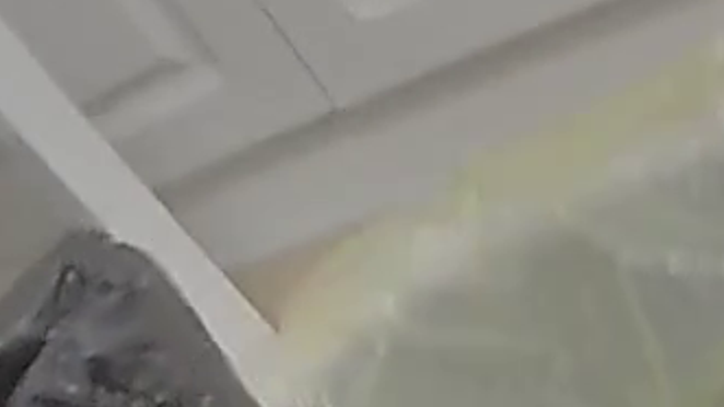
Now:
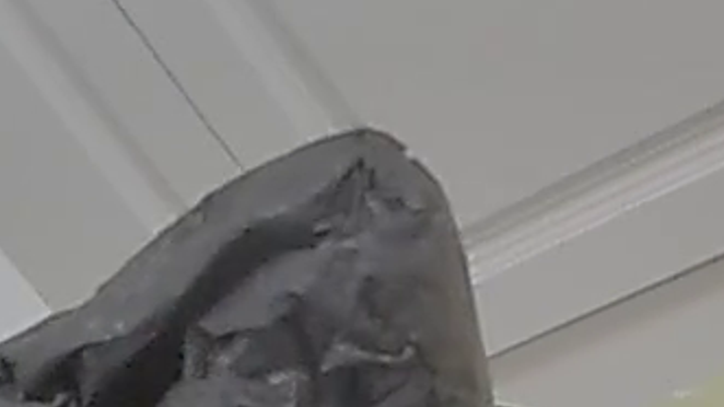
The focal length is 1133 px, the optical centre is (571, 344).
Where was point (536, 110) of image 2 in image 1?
out of view
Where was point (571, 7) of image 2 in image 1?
out of view
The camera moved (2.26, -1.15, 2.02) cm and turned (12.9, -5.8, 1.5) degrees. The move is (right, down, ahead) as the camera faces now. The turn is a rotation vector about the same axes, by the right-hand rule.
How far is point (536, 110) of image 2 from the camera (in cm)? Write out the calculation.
In image 1: out of view, so can't triangulate
Estimated depth: about 56.7 cm
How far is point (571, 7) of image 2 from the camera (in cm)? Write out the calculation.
In image 1: out of view, so can't triangulate
Estimated depth: about 53.2 cm
